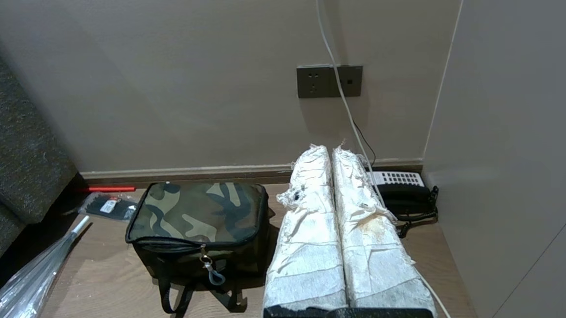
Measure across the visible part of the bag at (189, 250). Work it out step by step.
True size ~ 30.6 cm
Endpoints: (135, 250), (266, 250)
Apparent size = 266 - 135 = 131 px
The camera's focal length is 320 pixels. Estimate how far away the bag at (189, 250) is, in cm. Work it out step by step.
Depth = focal length * true size / apparent size = 320 * 30.6 / 131 = 74.7 cm
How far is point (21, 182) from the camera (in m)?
0.815
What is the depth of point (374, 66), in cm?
83.0
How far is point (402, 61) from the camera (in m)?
0.824
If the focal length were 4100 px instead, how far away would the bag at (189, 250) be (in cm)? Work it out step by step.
Depth = focal length * true size / apparent size = 4100 * 30.6 / 131 = 957.7 cm
